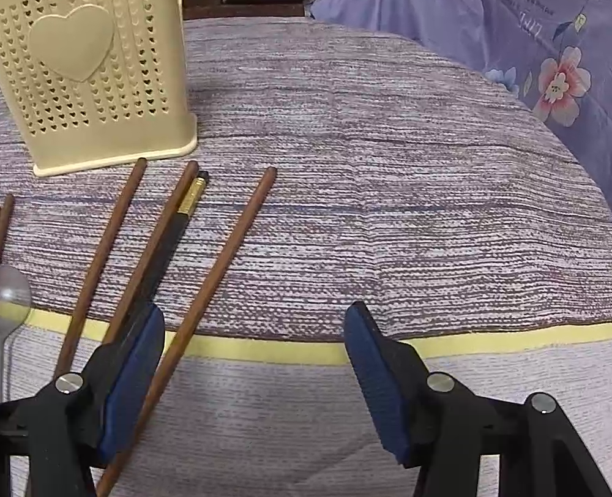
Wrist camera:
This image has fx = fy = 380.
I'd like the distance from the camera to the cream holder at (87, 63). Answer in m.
0.183 m
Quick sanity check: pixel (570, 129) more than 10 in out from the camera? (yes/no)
Yes
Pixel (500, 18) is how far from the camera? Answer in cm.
68.8 cm
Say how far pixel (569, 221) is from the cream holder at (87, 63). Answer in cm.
34.1 cm
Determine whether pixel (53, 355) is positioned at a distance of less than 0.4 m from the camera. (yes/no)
Yes
